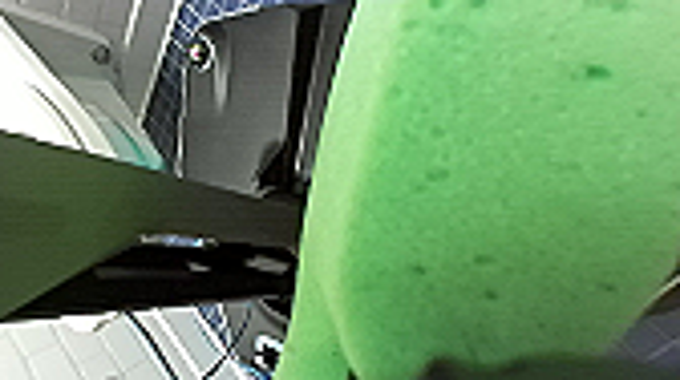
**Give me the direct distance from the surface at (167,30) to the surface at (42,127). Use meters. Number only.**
0.584

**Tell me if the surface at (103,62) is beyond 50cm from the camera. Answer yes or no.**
yes

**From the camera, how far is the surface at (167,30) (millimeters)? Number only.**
1009

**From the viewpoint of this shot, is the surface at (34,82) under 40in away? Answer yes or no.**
yes

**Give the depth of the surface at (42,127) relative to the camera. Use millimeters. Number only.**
552

